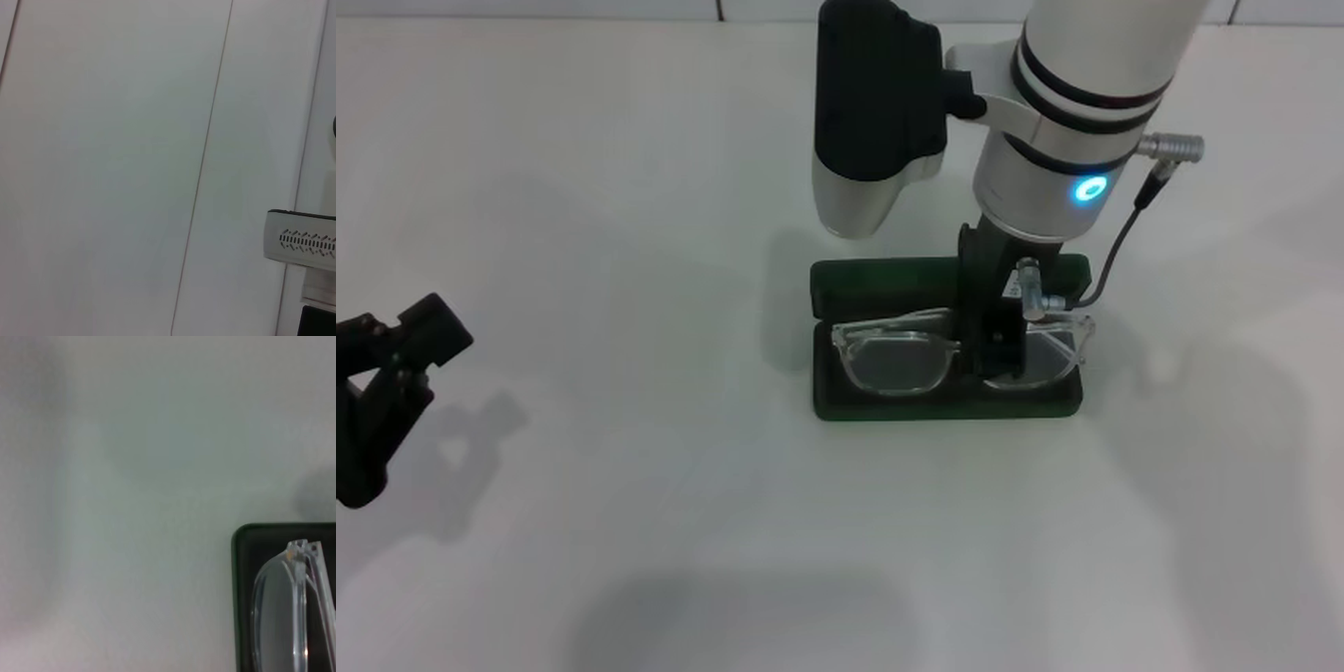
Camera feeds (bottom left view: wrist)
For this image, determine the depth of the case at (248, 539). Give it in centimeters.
22.0 cm.
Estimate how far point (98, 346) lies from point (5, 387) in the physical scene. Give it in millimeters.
Estimated: 57 mm.
